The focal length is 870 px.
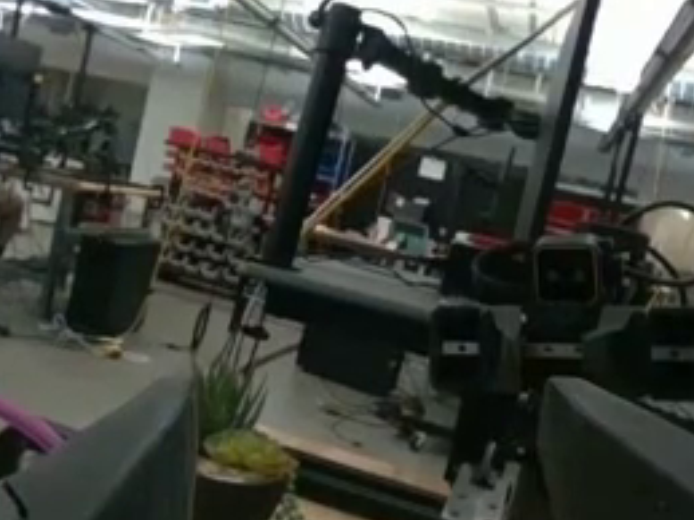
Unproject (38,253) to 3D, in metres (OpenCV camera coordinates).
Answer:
(-1.555, -0.034, 4.283)

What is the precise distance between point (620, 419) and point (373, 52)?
130.8 cm

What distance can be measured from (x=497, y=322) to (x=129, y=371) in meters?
2.85

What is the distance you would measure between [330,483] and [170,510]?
725mm

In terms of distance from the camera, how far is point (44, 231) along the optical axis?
4291 millimetres

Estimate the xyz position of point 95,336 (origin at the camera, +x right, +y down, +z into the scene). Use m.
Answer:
(-1.084, 0.327, 3.665)

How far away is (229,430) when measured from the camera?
69.7cm

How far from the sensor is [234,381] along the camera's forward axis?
2.324 feet

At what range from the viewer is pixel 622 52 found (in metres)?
4.54

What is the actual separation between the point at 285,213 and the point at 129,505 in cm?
120.2

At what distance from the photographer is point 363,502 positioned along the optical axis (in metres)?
0.78

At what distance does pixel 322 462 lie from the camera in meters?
0.82

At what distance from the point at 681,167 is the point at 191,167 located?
8.500 feet

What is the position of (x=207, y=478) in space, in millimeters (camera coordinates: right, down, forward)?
(-101, 157, 619)

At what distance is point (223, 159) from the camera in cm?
463.7

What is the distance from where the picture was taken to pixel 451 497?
0.79 m

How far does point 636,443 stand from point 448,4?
493.4 centimetres

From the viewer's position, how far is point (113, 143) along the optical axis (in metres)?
4.72
